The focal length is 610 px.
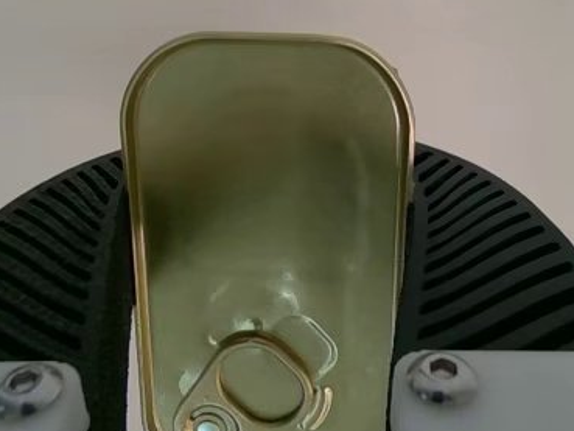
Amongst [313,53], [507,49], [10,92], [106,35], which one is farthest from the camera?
[507,49]

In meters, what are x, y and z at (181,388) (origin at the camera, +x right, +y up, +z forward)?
(-0.021, -0.034, 0.128)

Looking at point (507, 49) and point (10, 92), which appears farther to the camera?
point (507, 49)

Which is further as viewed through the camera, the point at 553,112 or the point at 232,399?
the point at 553,112

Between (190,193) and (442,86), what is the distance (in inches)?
14.86

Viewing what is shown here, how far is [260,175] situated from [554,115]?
1.574 feet

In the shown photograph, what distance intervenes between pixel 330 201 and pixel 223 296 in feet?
0.094

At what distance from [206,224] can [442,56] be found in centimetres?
38.9

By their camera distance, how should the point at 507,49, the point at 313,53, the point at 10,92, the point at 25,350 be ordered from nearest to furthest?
the point at 25,350, the point at 313,53, the point at 10,92, the point at 507,49

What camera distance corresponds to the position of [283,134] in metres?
0.114

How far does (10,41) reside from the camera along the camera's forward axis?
0.307 meters

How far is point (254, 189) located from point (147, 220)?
22 millimetres

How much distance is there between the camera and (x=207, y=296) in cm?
12.4

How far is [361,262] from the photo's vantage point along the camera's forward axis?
0.118 meters

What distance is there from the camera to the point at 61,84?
31.7 centimetres

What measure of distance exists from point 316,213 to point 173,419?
0.052 m

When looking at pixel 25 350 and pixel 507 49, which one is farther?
pixel 507 49

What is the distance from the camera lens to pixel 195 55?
0.363 ft

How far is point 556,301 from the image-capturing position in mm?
87

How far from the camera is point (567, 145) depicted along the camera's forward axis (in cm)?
52.6

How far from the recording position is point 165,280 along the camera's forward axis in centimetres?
12.3

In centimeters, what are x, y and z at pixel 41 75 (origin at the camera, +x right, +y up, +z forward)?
(-12.7, 7.3, 31.3)

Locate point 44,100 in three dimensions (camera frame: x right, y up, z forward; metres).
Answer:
(-0.125, 0.060, 0.313)
